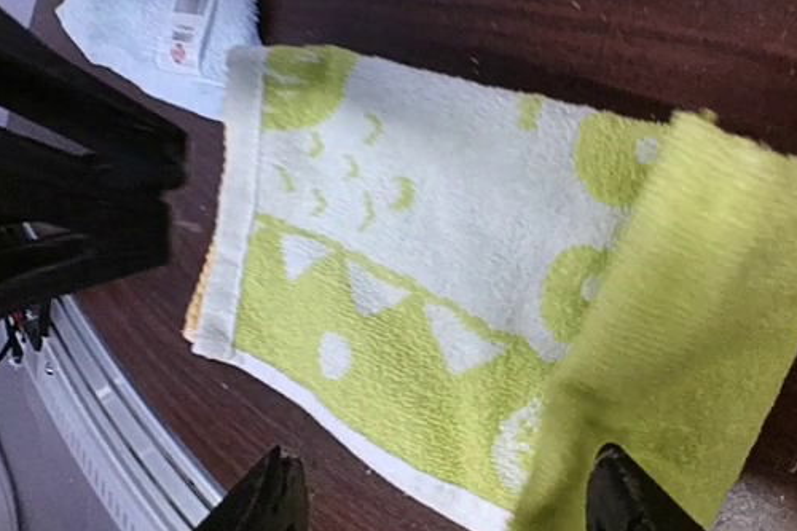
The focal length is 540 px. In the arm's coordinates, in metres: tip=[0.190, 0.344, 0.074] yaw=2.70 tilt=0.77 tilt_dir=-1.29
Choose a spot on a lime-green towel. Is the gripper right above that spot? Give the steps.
Lime-green towel: pixel (679, 357)
Spot straight below the gripper: (543, 412)
Gap right in the image ~ 0.038 m
Gap up in the image ~ 0.019 m
Image right, in the arm's axes = (cos(yaw), sin(yaw)) = (cos(2.70), sin(2.70)) = (-0.904, 0.427)
Image up, in the arm's axes = (-sin(yaw), cos(yaw)) = (-0.427, -0.904)
Move = gap right * image right + gap up * image up = 0.038 * (-0.904, 0.427) + 0.019 * (-0.427, -0.904) = (-0.042, -0.001) m
New position = tip + move = (0.190, 0.344) + (-0.042, -0.001) = (0.148, 0.343) m
Length of the move = sqrt((-0.042)**2 + (-0.001)**2) = 0.042 m
Lined up (within 0.02 m)? 0.042 >= 0.02, so no
